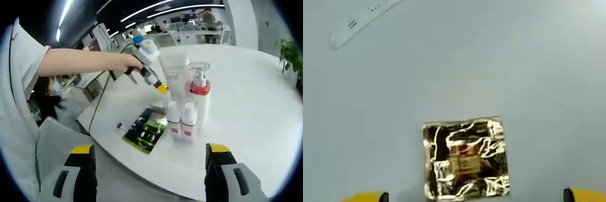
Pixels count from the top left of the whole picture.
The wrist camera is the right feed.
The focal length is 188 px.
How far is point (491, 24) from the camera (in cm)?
19.9
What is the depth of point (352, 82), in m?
0.173
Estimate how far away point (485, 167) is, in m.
0.135
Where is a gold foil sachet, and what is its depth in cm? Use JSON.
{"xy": [465, 160], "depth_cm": 13.7}
